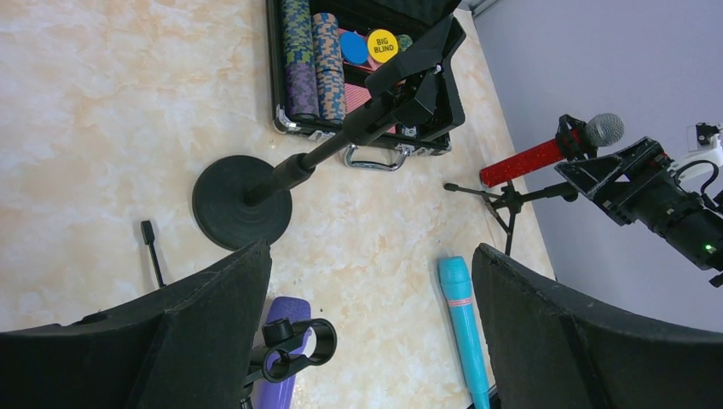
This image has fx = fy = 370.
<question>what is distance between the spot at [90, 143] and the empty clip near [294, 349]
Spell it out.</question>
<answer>twenty-nine centimetres</answer>
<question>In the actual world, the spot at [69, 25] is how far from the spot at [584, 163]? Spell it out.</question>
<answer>sixty-three centimetres</answer>
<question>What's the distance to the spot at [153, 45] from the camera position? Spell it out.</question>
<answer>forty centimetres</answer>
